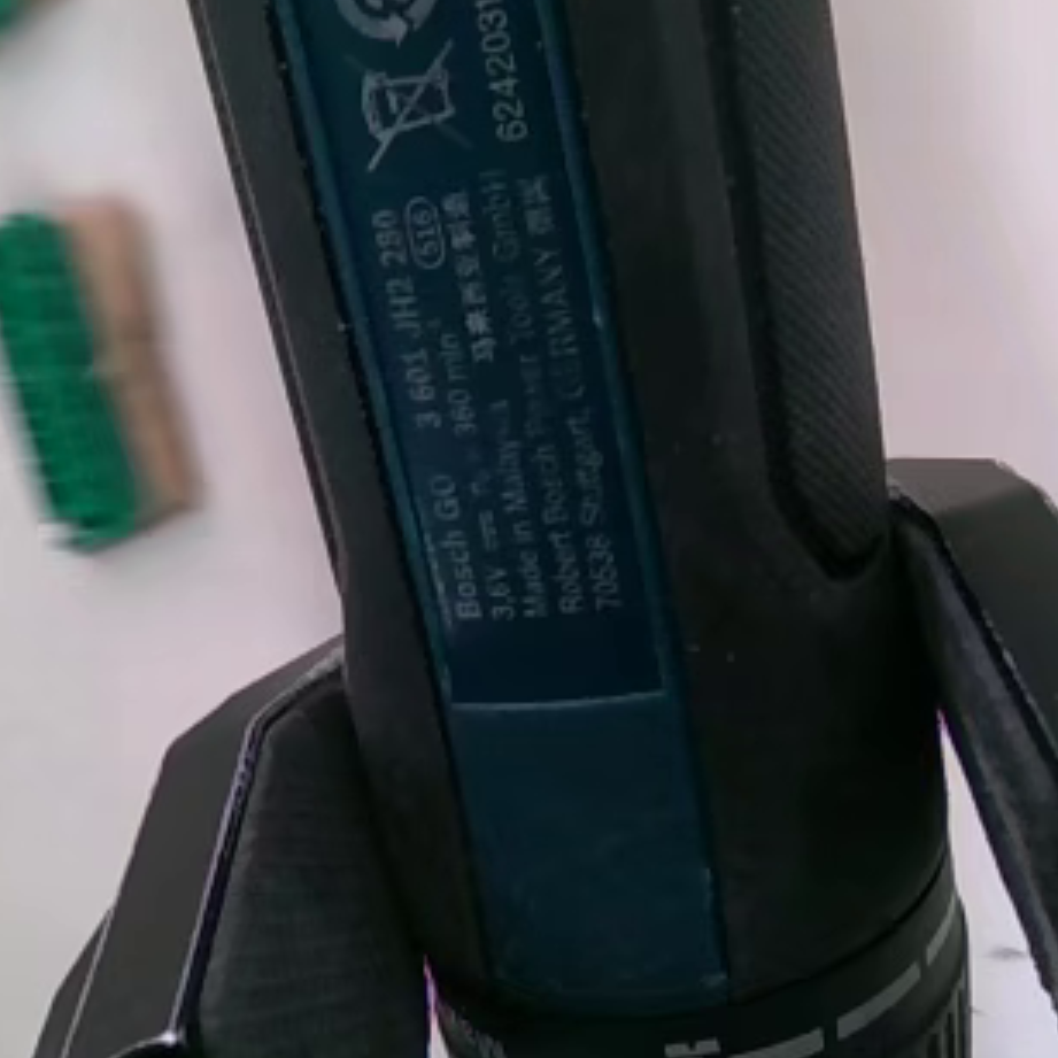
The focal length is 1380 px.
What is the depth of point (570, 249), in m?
0.065
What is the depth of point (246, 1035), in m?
0.064
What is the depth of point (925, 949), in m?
0.082
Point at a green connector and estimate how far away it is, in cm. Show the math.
Location: (25, 260)
Endpoints: (11, 217), (110, 544)
Size in pixels = sqrt((110 - 11)^2 + (544 - 217)^2) = 342 px
Physical size ≈ 4.4 cm
Depth = focal length * physical size / size in pixels = 1380 * 4.4 / 342 = 17.8 cm
